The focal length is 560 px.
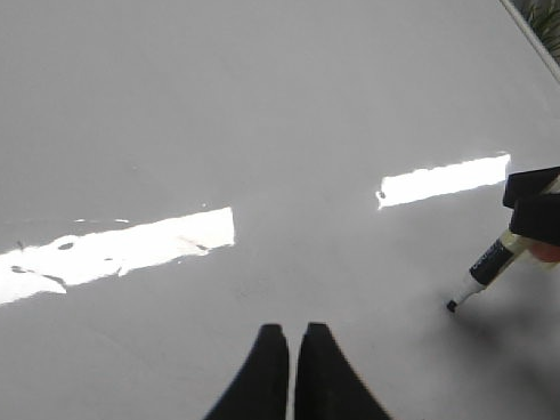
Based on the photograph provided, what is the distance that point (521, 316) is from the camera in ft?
1.263

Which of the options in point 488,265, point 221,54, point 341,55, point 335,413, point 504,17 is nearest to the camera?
point 335,413

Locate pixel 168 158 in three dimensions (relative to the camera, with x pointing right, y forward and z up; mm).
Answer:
(-63, 317, 29)

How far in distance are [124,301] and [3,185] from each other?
79mm

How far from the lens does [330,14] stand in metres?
0.450

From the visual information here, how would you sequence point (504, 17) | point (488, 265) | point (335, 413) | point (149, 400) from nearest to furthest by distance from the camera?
point (335, 413) < point (149, 400) < point (488, 265) < point (504, 17)

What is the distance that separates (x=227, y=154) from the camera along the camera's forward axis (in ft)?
1.107

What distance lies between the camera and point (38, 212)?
0.894 feet

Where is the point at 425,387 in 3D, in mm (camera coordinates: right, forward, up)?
(85, 326, -103)

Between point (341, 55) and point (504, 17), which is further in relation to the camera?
point (504, 17)

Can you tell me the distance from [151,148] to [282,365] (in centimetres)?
23.9

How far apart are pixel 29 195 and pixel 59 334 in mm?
69

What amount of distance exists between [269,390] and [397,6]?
0.478m

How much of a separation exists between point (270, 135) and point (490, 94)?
24.5 cm

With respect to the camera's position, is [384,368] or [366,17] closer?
[384,368]

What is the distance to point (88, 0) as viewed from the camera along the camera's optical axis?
1.120 feet

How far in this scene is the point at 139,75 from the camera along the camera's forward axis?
334 mm

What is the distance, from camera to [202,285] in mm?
293

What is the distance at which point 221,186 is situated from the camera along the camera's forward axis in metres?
0.326

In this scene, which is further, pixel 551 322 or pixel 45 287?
pixel 551 322

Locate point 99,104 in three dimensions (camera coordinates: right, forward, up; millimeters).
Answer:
(-99, 313, 58)

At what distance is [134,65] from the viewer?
33.5 cm

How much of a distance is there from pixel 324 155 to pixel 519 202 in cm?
12.8
